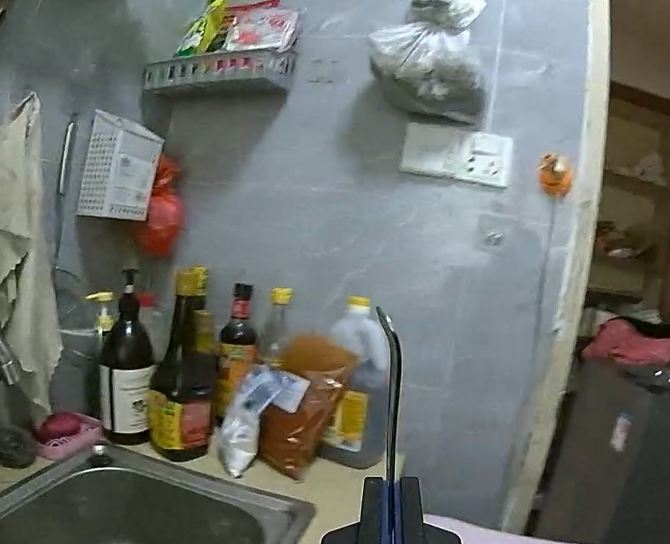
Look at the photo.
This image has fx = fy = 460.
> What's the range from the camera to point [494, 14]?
About 692 millimeters
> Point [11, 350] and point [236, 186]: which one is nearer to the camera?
Point [11, 350]
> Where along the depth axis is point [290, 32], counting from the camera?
About 728 millimeters
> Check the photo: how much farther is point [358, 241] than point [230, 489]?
About 208 millimeters
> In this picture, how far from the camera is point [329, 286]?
About 760 millimeters
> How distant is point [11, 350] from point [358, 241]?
About 543 millimeters
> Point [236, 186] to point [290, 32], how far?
About 295 millimeters
